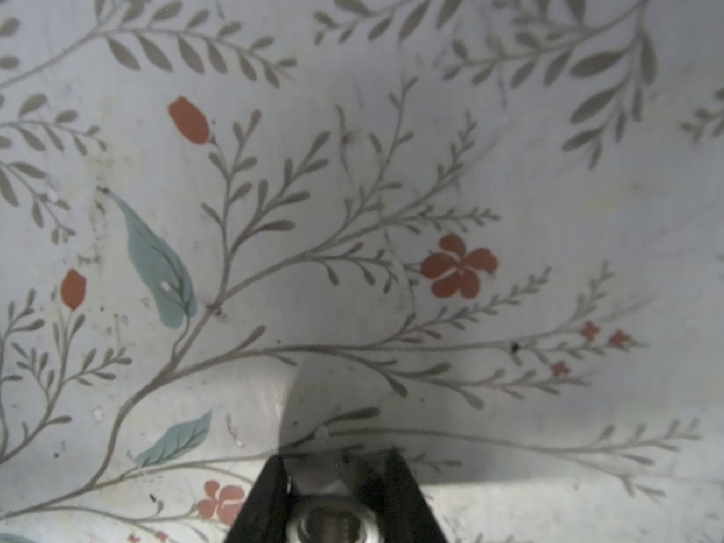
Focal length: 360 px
(1) Could you work out the distance between pixel (x=432, y=275) and pixel (x=50, y=40)? Measure in inches. No need to be exact.
Solution: 4
(2) What distance separates pixel (x=158, y=376) from the camera? Measure in inches. No need to be exact.
Solution: 4
(3) Compare pixel (x=50, y=40) with pixel (x=38, y=374): which one is closer to the camera?
Solution: pixel (x=50, y=40)
(4) Quick one: depth of pixel (x=292, y=273)? Measure in inches. No need to be exact.
Solution: 3
(5) Calculate the distance from pixel (x=557, y=163) to pixel (x=38, y=374). Measure in inches. No need to be exact.
Solution: 5
(6) How far apart are pixel (x=292, y=273) and pixel (x=158, y=376) in real space, point to point? Measure in inches. No need to be exact.
Solution: 2
